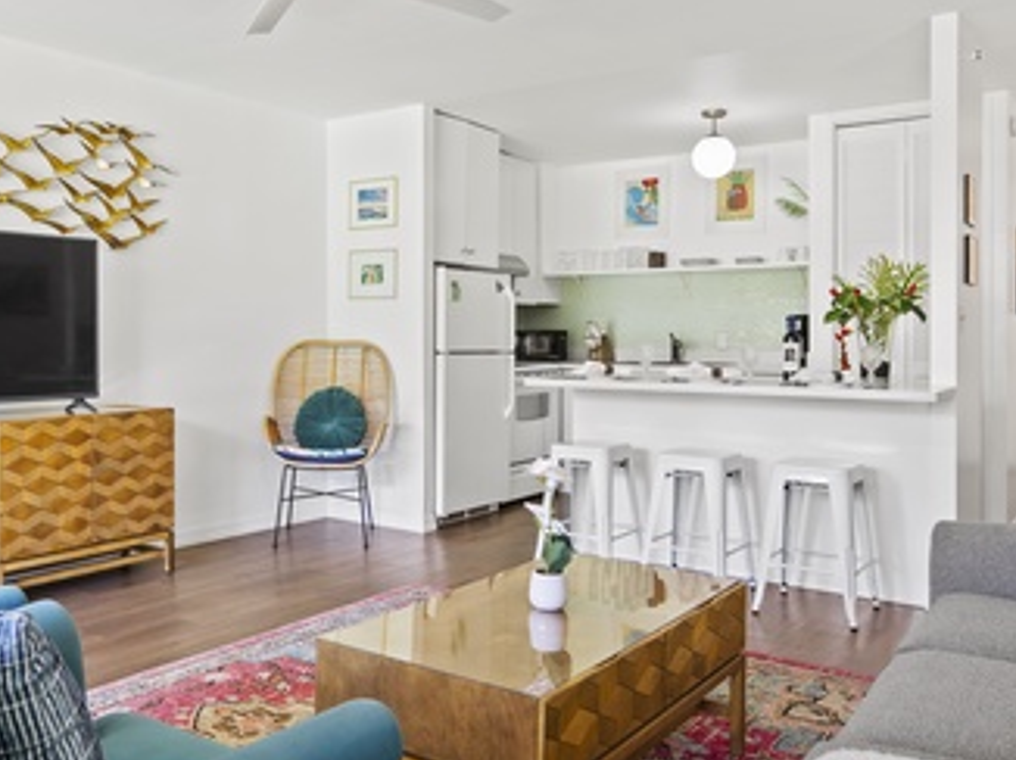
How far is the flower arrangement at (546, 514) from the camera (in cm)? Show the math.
Edge pixels: (542, 456), (554, 573)
Real span ≈ 30.9 cm
Apparent span = √((554 − 542)² + (573 − 456)²) = 118 px
Focal length ≈ 950 px
Distance from the camera = focal length × real span / apparent span = 950 × 30.9 / 118 = 248.8 cm
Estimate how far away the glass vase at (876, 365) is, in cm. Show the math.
Edge pixels: (873, 339), (875, 387)
Real span ≈ 21.9 cm
Apparent span = √((875 − 873)² + (387 − 339)²) = 48 px
Distance from the camera = focal length × real span / apparent span = 950 × 21.9 / 48 = 433.4 cm
